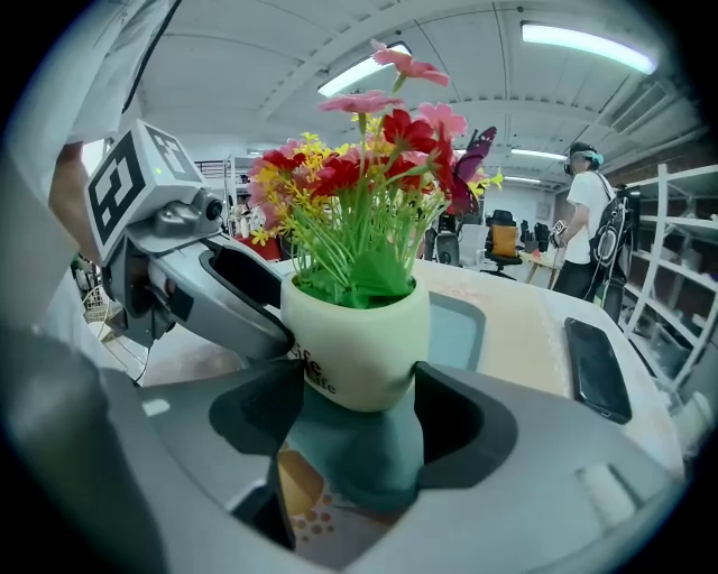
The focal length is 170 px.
<question>Estimate how far from the lens the surface at (509,237) is. Use metres. Reply in plain English.</question>
<answer>2.12 metres or so.</answer>
<question>How far from the camera would you say the surface at (514,230) is? Use metres. Reply in plain English.</question>
<answer>2.08 metres from the camera.</answer>
<question>Using depth, how far is the surface at (324,434) from the surface at (509,237)? Use metres. Reply in plain English.</question>
<answer>Looks like 3.21 metres.</answer>
<question>Depth comparison between the surface at (223,332) and the surface at (213,186): which is farther? Reply in plain English.</question>
<answer>The surface at (213,186) is more distant.</answer>
<question>The surface at (482,366) is how far from the camera? Use metres. Reply in plain English.</question>
<answer>That's 0.12 metres.</answer>
<question>camera to the surface at (478,250) distance pls
Use metres. Reply in plain English.</question>
<answer>The depth is 1.99 metres.</answer>
<question>How far off is the surface at (324,434) from whoever took this picture? Use metres. Reply in plain English.</question>
<answer>Approximately 0.08 metres.</answer>
<question>how far apart the surface at (478,250) and the surface at (482,366)
Use metres. Reply in plain English.</question>
<answer>Straight line: 2.41 metres.</answer>
